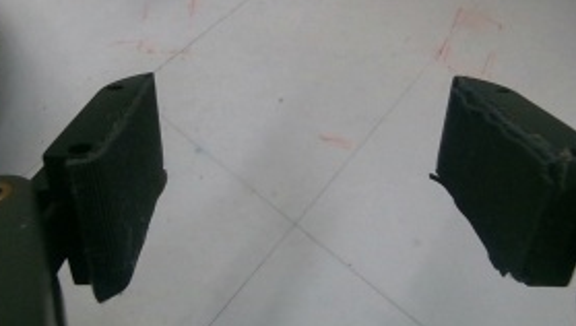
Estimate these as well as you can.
The point at (438,197) — depth? Round it.
0.19 meters
For my depth test, please say which of the point at (77,316) and the point at (15,128) is the farther object.
The point at (15,128)
Find the depth of the point at (201,3). Round it.
0.22 meters
How far is the point at (426,298) from where the picture was taken? Round it.
0.17 meters
Depth estimate for the point at (83,3), please. Round it.
0.22 meters
Is the gap between the camera and the point at (244,267) smaller than 0.09 meters? Return a boolean.
False
What's the distance between the point at (15,128) and the point at (244,267)? Round it.
0.11 meters
how far away is the point at (201,3) from the point at (77,316)
Round it.
0.15 meters
